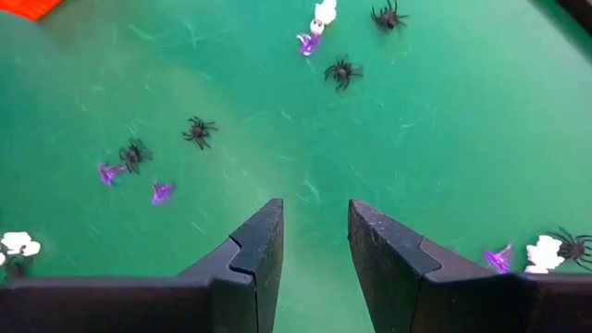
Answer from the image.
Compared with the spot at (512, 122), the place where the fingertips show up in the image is lower.
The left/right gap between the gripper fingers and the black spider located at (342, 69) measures 0.033 m right.
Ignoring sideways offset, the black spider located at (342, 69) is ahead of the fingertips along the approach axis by 0.187 m.
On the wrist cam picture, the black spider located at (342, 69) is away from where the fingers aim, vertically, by 0.041 m up.
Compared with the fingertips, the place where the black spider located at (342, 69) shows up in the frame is higher.
